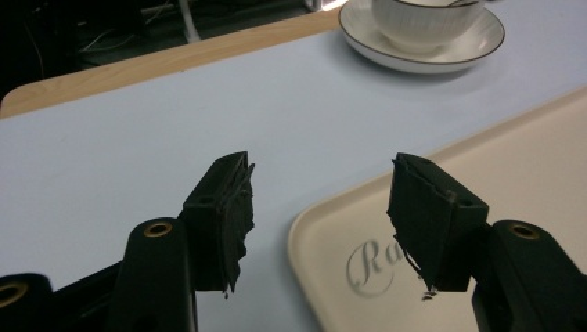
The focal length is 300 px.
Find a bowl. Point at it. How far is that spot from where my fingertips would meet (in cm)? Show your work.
Where the fingertips would meet: pixel (320, 171), depth: about 11.2 cm
Bowl: pixel (421, 24), depth: about 28.5 cm
Forward = object depth - fingertip depth = 28.5 - 11.2 = 17.3 cm
Right of the fingertips: about 11.2 cm
Down from the fingertips: about -13.8 cm
Straight-line distance = sqrt(forward^2 + right^2 + down^2) = sqrt(17.3^2 + 11.2^2 + (-13.8)^2) = 24.8 cm
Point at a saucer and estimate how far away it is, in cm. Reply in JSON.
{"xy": [474, 47], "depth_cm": 32.8}
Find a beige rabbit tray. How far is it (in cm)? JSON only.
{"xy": [521, 162], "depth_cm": 24.3}
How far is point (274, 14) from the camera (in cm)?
176.4
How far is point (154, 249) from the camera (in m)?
0.063
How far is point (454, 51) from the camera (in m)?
0.332
